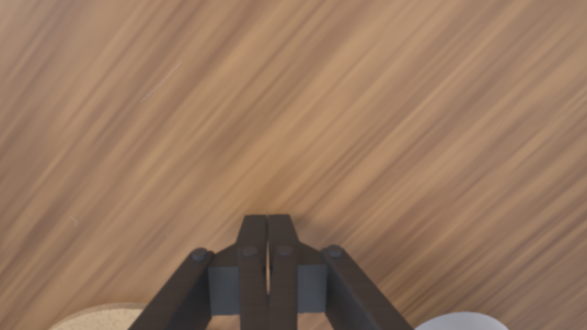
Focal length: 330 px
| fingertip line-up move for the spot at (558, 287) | 0.13 m to the right; 0.03 m down |
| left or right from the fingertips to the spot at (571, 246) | Right |
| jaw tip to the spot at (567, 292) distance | 0.14 m |
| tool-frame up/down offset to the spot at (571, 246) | 0.01 m down |
